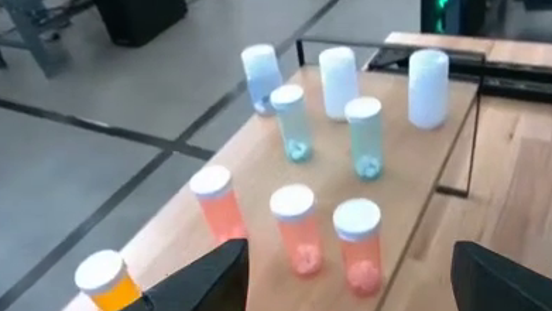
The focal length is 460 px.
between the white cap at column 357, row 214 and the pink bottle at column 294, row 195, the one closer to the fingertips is the white cap.
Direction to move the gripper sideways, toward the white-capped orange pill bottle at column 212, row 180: left.
